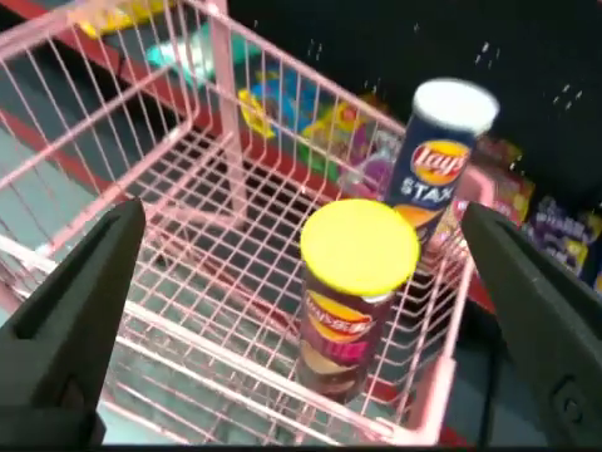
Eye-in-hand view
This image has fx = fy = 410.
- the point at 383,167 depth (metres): 0.723
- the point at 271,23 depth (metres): 0.895
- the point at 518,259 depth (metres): 0.103
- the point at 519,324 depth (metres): 0.100
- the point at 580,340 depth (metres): 0.081
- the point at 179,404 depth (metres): 0.881
